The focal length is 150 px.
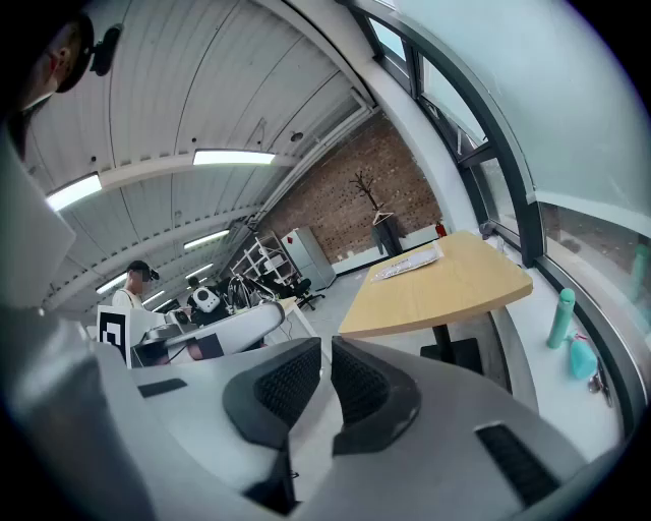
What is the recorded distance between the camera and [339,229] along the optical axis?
133.61 inches

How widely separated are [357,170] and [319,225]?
1.49 metres

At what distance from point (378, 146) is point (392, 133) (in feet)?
1.04

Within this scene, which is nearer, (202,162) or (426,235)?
(202,162)

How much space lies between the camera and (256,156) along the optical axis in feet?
5.99

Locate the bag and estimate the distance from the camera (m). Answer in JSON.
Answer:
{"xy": [408, 265], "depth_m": 0.664}

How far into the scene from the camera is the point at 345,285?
3112mm

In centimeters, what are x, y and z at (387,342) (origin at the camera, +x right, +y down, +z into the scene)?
(53.9, 71.9, 124.4)

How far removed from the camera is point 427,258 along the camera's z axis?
60.4cm

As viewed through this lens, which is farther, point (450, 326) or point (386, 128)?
point (386, 128)

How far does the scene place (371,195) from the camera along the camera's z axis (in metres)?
2.73

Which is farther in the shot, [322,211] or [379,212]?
[322,211]

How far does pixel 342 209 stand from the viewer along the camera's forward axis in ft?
10.36

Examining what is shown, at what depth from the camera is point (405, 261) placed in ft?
2.28

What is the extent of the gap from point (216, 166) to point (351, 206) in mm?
2561

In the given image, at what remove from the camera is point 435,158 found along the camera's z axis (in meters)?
1.19

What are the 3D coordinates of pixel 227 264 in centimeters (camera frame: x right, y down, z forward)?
(-364.1, 5.0, 504.0)

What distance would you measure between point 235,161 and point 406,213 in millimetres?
2848
